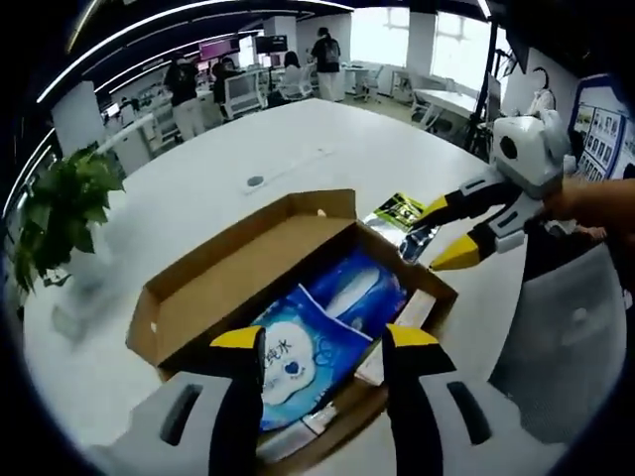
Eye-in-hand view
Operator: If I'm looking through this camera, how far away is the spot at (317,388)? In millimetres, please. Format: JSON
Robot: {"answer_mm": 173}
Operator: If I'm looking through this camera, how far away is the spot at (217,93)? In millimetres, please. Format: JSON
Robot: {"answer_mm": 1852}
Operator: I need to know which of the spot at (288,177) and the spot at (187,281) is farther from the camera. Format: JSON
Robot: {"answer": "spot at (288,177)"}
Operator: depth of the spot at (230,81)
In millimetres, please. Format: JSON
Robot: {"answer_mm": 1736}
